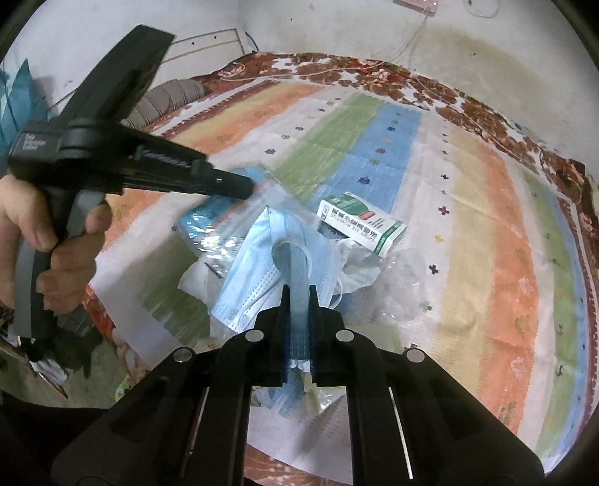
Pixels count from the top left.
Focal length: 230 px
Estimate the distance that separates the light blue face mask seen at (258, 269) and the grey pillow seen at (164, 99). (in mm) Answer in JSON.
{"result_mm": 824}
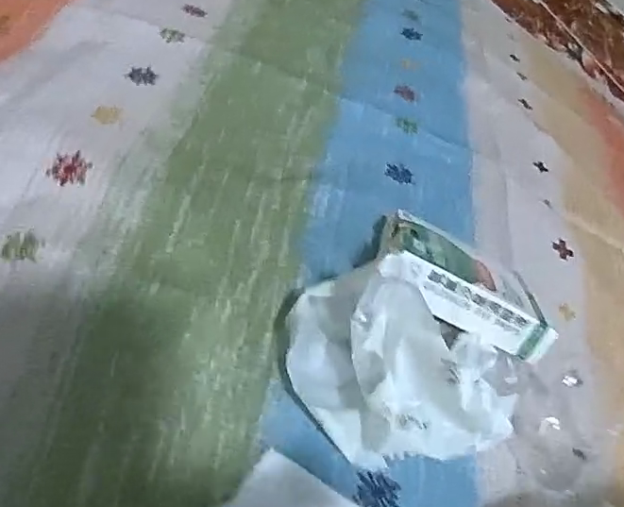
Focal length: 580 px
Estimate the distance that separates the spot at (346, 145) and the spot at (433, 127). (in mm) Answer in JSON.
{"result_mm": 103}
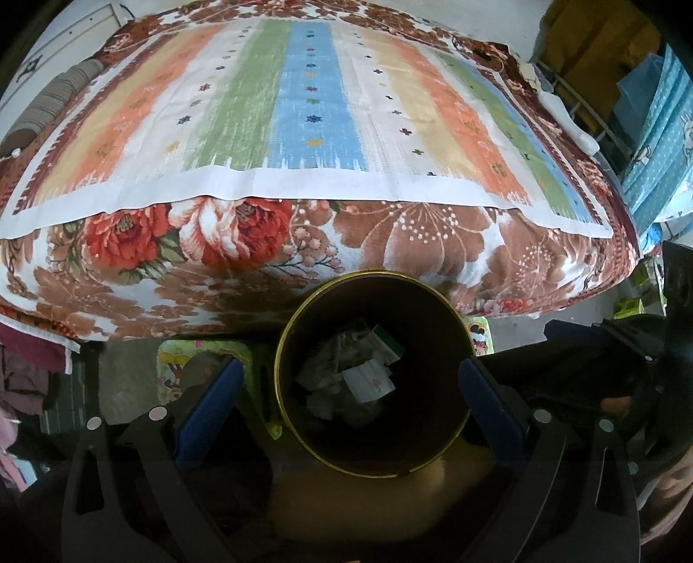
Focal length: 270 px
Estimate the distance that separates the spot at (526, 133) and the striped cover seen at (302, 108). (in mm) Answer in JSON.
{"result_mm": 627}
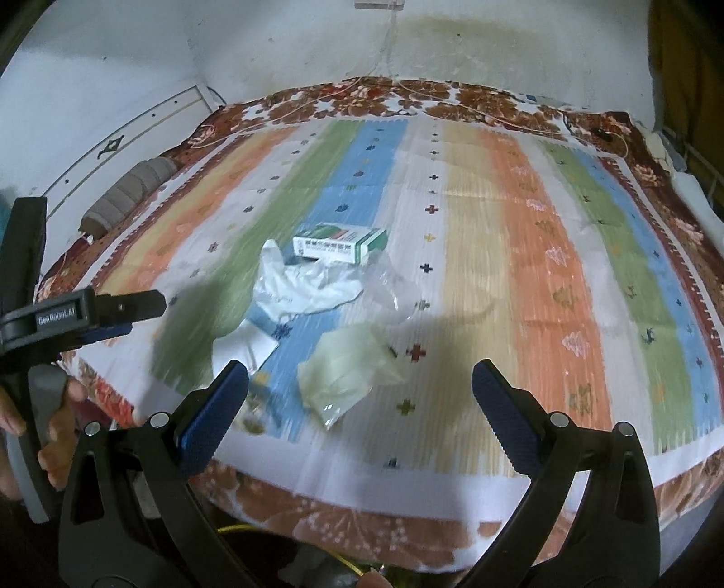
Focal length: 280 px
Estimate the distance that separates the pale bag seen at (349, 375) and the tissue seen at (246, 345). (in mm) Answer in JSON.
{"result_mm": 136}
